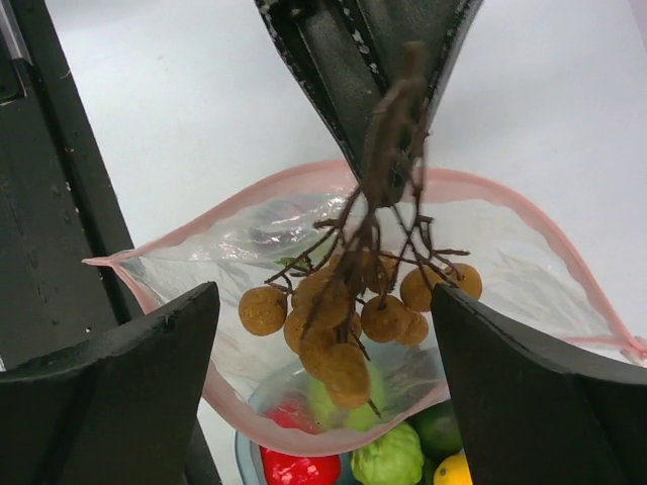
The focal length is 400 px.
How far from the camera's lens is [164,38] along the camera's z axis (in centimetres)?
44.7

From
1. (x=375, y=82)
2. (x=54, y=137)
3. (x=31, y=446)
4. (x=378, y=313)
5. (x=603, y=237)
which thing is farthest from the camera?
(x=603, y=237)

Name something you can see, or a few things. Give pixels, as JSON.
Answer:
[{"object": "zipper", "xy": [253, 192]}, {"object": "bag", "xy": [505, 263]}]

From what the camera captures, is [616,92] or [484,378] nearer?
[484,378]

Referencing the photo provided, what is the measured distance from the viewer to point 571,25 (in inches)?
20.00

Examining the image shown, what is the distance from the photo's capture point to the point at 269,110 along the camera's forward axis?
458 mm

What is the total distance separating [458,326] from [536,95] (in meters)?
0.50

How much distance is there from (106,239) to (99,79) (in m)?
0.18

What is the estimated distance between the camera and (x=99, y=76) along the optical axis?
1.439ft

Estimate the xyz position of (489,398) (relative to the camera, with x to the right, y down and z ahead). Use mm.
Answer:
(41, 39, 95)

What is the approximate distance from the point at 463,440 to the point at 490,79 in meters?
0.49

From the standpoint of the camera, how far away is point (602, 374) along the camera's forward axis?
6.3 cm

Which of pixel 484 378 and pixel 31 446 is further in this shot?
pixel 484 378

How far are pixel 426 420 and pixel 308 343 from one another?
0.979 ft

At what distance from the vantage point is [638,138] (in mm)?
526

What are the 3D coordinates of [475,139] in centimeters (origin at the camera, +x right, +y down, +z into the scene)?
(18.9, -12.5, 48.7)

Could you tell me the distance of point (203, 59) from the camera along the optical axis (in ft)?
1.48

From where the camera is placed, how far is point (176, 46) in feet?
1.47
